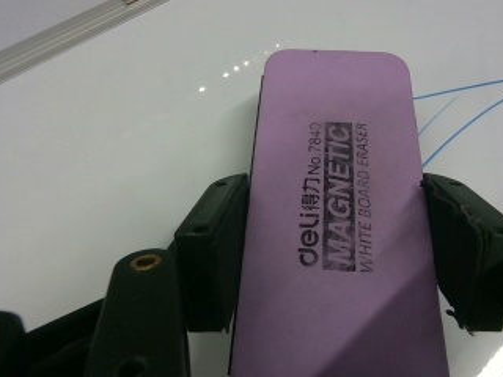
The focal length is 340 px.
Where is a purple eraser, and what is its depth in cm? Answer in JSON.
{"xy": [340, 313], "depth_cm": 7.7}
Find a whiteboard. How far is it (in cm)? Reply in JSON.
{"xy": [106, 135], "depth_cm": 14.0}
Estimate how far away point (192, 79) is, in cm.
15.3
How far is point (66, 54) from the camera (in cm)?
15.8
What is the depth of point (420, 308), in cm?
7.8
